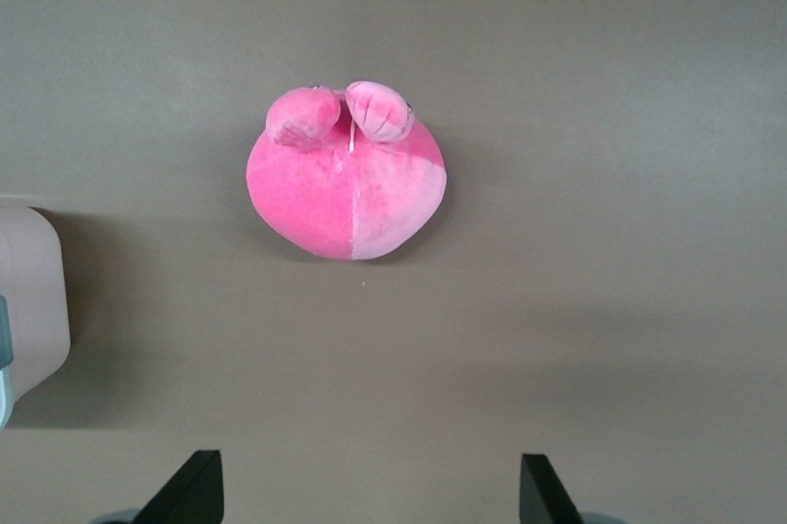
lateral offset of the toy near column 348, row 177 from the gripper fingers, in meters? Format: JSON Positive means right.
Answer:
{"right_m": -0.037}
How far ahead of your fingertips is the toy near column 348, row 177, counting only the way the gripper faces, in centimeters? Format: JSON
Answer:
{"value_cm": 26.9}
